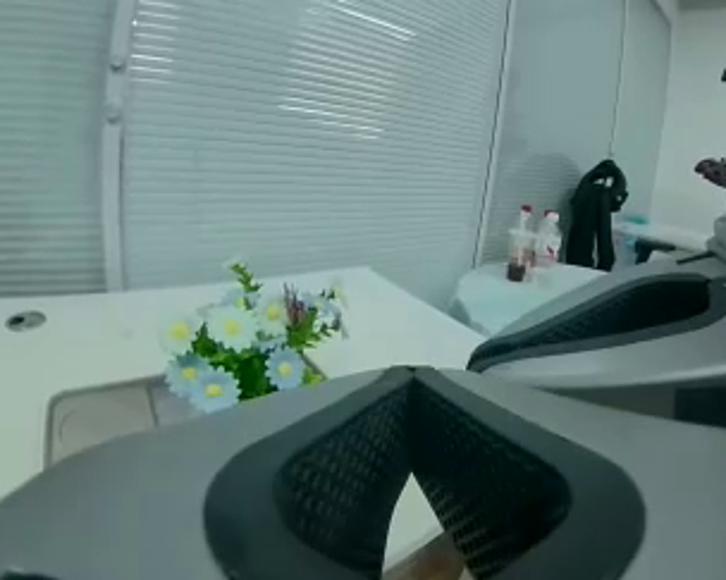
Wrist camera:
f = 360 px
So which is further, the surface at (550, 139) or the surface at (445, 115)?
The surface at (550, 139).
Give a pixel on the potted flower, and its distance along the optical axis in inches.
(249, 347), 10.8 inches
Please report the distance between the lens and the surface at (531, 280).
42.6 inches.
